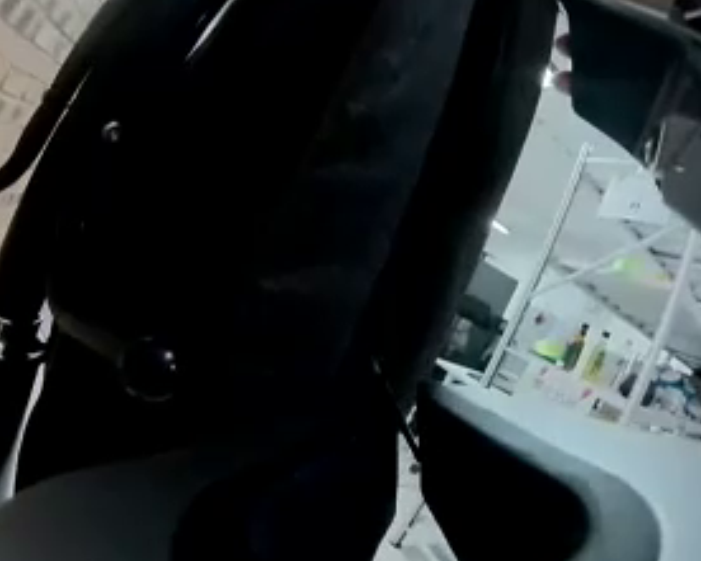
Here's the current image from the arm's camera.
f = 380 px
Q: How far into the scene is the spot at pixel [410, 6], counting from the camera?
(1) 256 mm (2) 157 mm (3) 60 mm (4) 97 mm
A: 4
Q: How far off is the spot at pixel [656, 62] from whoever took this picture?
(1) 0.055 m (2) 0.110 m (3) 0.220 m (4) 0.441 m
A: 2
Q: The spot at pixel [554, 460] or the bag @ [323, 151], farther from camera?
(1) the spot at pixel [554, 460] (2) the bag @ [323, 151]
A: 2
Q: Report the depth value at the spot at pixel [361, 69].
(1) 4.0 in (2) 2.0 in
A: 1
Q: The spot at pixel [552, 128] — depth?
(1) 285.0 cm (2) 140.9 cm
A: 1
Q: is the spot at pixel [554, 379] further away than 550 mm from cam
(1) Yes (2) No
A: 1
